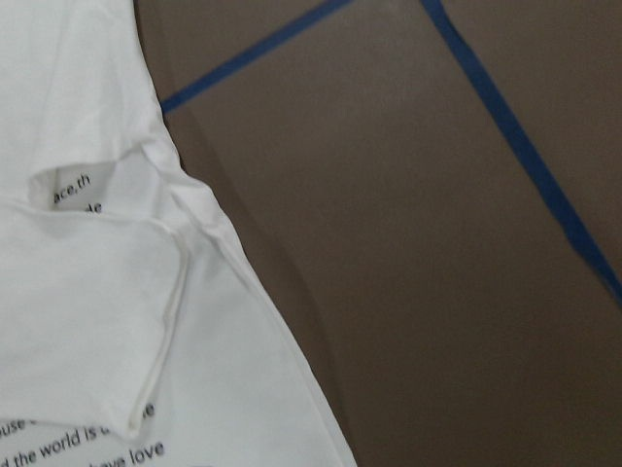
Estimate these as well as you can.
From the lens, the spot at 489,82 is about 241 mm away.
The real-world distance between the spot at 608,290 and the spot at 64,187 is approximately 326 mm.
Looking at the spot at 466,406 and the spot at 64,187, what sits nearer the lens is the spot at 466,406.
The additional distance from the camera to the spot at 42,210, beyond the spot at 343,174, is 52 mm.
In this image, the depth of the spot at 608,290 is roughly 211 mm.
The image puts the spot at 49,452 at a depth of 280 mm.
